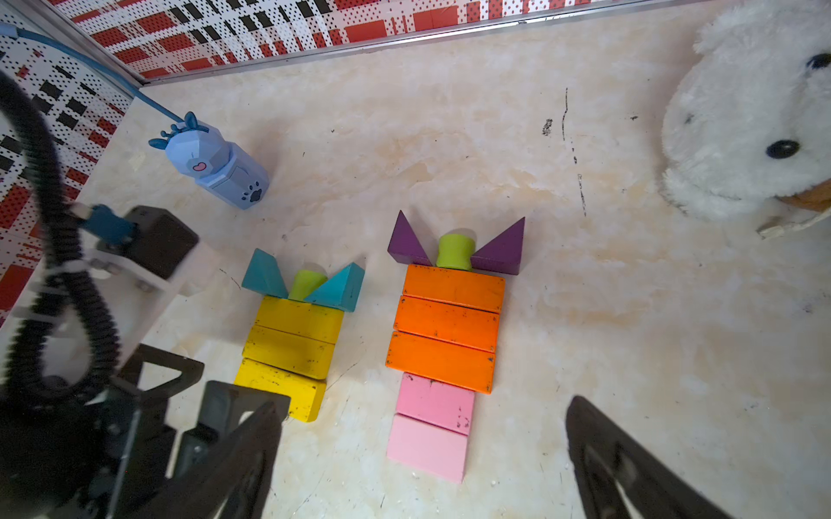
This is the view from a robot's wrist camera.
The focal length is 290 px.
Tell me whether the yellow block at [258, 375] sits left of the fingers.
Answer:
Yep
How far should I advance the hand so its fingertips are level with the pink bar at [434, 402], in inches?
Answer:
3.7 in
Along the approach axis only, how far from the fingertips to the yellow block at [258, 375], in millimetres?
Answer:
136 mm
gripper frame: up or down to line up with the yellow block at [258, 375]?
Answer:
Down
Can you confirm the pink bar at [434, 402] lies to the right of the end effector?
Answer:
Yep
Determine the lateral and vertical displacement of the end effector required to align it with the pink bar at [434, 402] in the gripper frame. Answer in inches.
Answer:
0.5 in right and 4.4 in down
